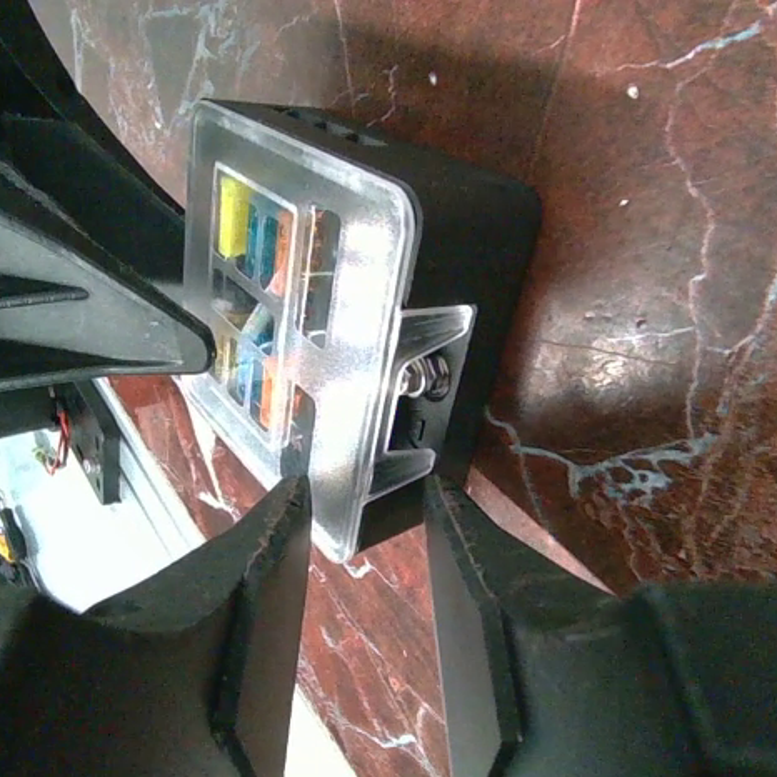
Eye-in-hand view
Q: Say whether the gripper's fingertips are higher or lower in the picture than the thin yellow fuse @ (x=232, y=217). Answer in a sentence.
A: The gripper's fingertips are lower in the picture.
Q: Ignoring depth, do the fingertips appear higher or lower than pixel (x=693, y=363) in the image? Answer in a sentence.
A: The fingertips are lower in the image.
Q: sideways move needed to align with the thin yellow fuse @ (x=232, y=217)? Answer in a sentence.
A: The lateral move that lines the hand up with the thin yellow fuse @ (x=232, y=217) is 2.6 centimeters to the left.
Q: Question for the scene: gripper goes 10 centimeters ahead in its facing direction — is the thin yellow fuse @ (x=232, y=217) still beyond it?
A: no
